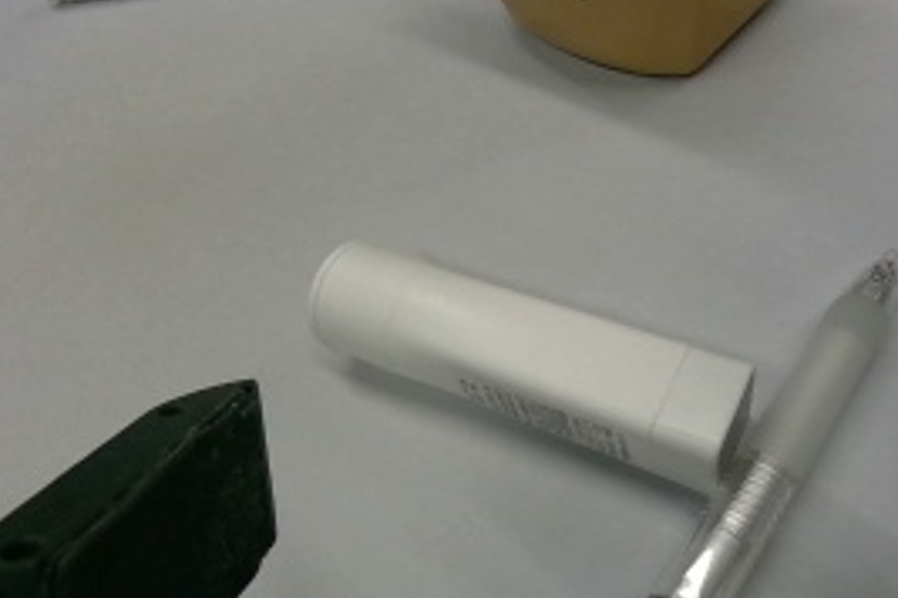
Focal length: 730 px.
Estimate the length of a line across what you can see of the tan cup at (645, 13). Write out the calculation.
Real size ≈ 6.8 cm
Opposite edges: (509, 13), (758, 13)
Apparent size = 758 − 509 = 249 px
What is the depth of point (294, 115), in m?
0.220
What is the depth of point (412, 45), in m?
0.227
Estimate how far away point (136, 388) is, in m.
0.174
